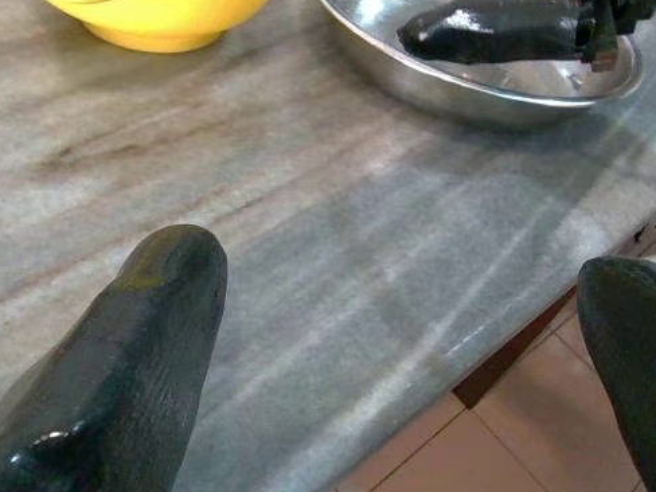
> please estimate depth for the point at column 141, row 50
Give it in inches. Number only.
8.4
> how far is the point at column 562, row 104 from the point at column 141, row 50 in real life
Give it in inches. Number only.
6.4
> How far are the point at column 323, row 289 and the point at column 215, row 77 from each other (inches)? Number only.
4.1
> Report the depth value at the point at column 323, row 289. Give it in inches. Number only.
6.3
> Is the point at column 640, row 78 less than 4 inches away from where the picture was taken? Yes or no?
No.
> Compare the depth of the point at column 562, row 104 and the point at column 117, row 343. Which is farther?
point at column 562, row 104
